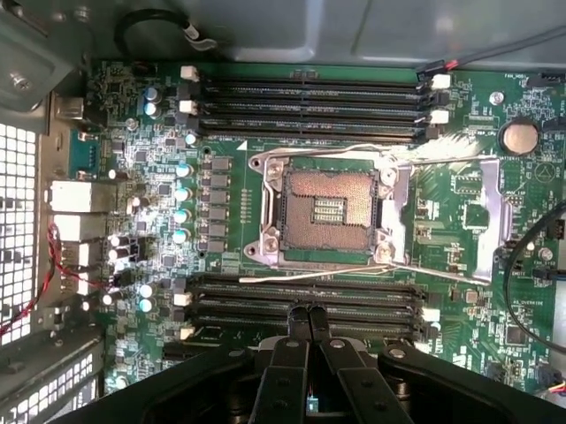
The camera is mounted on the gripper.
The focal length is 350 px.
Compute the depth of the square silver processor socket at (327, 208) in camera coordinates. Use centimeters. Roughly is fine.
22 centimetres

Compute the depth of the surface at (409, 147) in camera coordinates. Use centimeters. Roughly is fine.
21 centimetres

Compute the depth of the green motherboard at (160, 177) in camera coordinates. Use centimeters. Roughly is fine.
22 centimetres

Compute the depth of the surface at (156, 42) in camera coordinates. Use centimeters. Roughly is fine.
20 centimetres

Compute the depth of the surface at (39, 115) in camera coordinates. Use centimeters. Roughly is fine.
19 centimetres

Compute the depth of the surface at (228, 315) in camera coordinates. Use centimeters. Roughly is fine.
22 centimetres

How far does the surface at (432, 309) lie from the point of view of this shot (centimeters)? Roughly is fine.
20 centimetres

